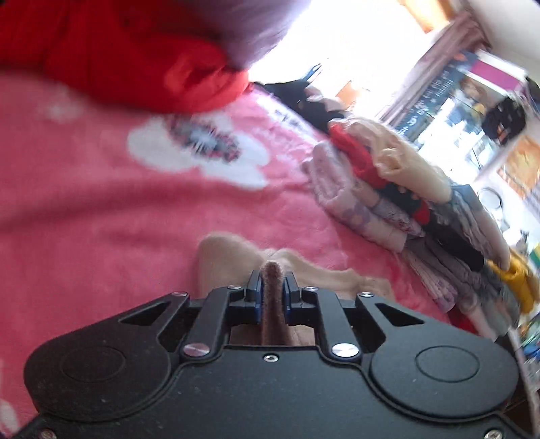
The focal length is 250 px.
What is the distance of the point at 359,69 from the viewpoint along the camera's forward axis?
268.8 centimetres

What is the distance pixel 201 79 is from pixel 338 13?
3107 mm

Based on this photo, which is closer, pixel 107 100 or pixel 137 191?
pixel 137 191

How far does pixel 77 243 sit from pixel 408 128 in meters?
2.28

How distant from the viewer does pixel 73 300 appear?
96mm

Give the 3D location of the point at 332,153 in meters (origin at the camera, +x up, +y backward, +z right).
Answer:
(0.109, -0.412, 0.104)

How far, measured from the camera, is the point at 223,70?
350mm

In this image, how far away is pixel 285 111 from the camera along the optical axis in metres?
0.73

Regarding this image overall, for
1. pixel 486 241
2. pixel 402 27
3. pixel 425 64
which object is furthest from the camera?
pixel 402 27

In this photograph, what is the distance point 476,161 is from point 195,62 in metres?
2.01

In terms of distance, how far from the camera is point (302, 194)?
0.36 meters

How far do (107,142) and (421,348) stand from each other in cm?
25.0

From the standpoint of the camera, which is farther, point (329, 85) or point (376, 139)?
point (329, 85)

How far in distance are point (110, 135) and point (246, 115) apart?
0.32 metres

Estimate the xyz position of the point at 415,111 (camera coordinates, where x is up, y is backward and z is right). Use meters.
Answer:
(0.921, -1.773, 1.246)

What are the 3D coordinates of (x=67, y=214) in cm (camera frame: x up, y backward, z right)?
(0.2, -11.9, -12.8)

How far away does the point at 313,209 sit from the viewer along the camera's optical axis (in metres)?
0.34

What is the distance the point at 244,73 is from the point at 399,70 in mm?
2123

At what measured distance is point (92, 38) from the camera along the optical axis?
0.541ft

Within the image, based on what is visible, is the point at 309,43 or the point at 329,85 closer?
the point at 309,43

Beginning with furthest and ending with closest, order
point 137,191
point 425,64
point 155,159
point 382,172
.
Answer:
point 425,64
point 382,172
point 155,159
point 137,191

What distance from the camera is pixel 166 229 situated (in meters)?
0.17

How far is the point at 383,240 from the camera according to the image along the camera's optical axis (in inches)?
15.88
